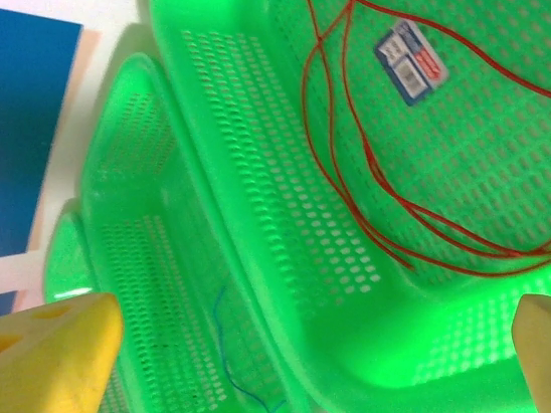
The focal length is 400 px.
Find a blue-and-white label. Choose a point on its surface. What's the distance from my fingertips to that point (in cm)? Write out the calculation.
Where the fingertips would meet: at (317, 315), depth ≈ 9.4 cm
Blue-and-white label: at (415, 68), depth ≈ 26.0 cm
Ahead = object depth − fingertip depth = 26.0 − 9.4 = 16.6 cm
Right of the fingertips ≈ 6.7 cm
Down from the fingertips ≈ -10.3 cm
Straight-line distance = √(ahead² + right² + down²) = √(16.6² + 6.7² + (-10.3)²) = 20.7 cm
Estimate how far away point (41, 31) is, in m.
0.344
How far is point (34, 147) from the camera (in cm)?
44.2
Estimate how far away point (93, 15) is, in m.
0.354
